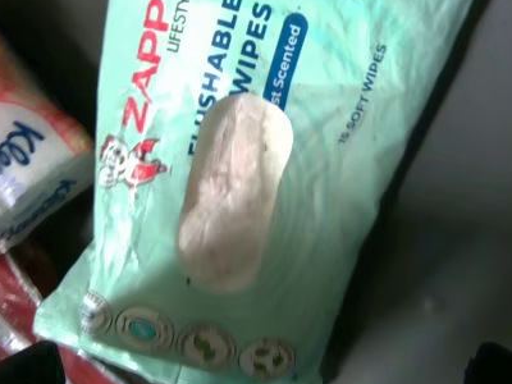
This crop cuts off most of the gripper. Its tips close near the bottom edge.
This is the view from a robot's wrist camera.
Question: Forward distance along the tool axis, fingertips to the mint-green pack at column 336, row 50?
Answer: Around 0.9 inches

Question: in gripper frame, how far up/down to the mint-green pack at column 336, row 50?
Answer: 2.6 inches up

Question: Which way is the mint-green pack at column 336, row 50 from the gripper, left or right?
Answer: Right

